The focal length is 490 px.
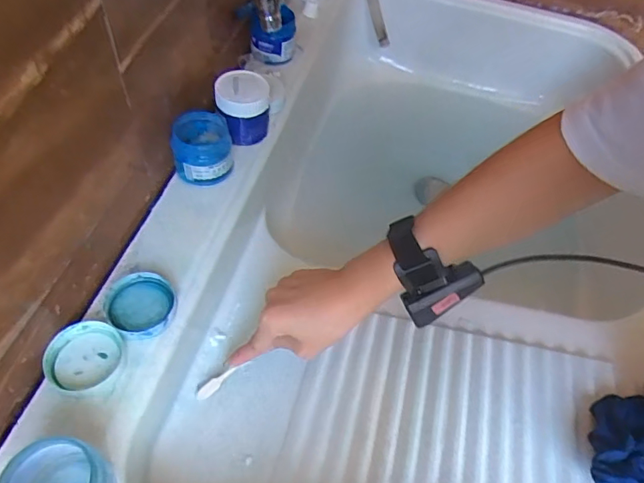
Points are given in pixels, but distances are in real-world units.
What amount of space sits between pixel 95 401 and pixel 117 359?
0.033 meters

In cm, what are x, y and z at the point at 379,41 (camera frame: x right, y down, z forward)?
(10.6, -37.0, 90.0)

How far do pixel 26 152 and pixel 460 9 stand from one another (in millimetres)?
784

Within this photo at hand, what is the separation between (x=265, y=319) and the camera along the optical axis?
1.366 feet

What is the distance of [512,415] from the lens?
0.440m

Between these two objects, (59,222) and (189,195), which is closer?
(59,222)

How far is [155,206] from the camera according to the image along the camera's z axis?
47.9 cm

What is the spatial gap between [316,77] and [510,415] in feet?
1.842

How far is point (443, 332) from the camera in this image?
19.37 inches

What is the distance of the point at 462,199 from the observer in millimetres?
359

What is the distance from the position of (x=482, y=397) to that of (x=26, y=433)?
1.224ft

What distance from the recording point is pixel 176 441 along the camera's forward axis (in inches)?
16.73

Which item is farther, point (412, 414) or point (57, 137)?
point (412, 414)

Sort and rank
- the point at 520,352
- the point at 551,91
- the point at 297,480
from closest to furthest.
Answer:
the point at 297,480, the point at 520,352, the point at 551,91

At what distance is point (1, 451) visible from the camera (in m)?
0.341

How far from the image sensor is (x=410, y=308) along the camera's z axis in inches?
16.53

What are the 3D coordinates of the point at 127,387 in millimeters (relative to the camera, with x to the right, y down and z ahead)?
(-149, 112, 376)

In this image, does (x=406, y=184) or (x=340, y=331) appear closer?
(x=340, y=331)

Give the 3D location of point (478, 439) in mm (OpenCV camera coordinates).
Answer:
(136, 173, 427)

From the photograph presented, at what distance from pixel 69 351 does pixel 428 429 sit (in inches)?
12.07

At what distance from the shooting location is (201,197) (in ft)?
1.653

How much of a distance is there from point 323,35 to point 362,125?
178 mm

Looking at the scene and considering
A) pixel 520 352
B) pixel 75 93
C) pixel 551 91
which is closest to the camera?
pixel 75 93
